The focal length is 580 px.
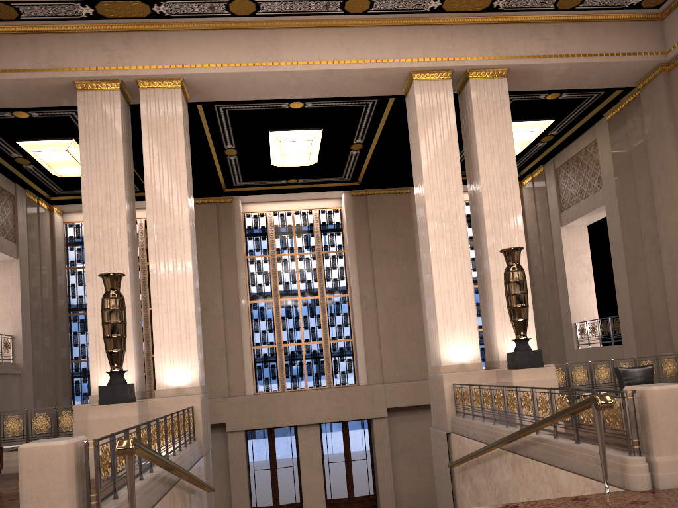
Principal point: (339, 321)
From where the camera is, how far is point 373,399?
16.2 metres

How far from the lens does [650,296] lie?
39.1 ft

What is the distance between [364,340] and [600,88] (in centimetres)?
851

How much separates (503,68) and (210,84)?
17.3 feet

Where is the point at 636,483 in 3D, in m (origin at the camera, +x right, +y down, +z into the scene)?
(2.38, 1.30, 4.66)

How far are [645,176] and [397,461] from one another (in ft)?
31.6

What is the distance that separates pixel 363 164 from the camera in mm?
15349

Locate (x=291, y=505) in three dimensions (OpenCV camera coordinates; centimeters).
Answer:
(-132, 514, 1622)

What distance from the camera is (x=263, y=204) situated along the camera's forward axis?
1736 cm

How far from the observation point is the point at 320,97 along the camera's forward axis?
1109 cm

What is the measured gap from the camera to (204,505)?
8800 millimetres

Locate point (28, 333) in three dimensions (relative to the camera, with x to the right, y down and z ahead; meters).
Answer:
(-7.59, 0.31, 14.28)

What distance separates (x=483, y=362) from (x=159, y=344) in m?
10.9

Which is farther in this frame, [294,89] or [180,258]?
[294,89]

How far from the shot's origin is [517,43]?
1048 cm

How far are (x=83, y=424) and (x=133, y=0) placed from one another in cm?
670

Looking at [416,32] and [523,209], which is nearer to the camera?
[416,32]

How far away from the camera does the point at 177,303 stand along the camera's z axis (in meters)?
9.63

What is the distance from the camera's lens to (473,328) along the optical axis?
33.1 feet

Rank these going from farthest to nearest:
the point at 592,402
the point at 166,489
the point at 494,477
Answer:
the point at 494,477, the point at 166,489, the point at 592,402

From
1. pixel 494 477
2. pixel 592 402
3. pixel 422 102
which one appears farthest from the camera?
pixel 422 102

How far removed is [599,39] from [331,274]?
9187 millimetres

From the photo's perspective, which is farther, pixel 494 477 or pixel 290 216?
pixel 290 216
